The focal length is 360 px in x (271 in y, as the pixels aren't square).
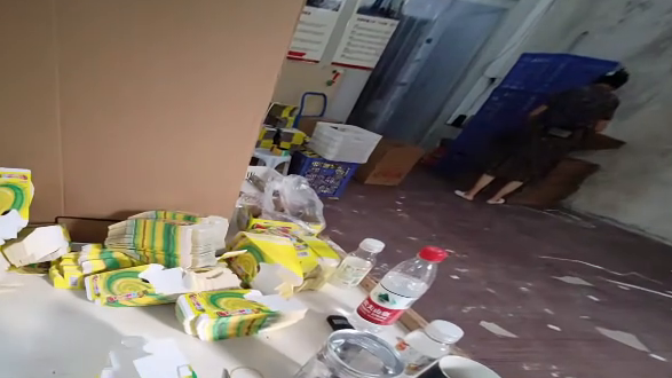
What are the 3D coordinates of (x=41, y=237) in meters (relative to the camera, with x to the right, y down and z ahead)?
(-0.448, 0.079, 0.454)

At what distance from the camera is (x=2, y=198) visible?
439 millimetres

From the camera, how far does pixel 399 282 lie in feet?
2.13

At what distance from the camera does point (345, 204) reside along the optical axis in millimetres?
3605

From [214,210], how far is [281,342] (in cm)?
37.4

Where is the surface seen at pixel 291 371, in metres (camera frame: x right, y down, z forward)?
(-0.043, 0.356, 0.503)

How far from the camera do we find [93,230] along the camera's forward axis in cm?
62.8

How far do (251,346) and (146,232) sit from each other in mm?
303

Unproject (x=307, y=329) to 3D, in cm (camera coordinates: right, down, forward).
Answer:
(-2.9, 32.0, 62.4)

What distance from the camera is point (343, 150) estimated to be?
10.631 feet

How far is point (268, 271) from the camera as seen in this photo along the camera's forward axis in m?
0.61

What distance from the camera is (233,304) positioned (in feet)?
1.58

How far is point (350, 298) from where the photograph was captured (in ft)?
2.58

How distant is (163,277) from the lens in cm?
48.3
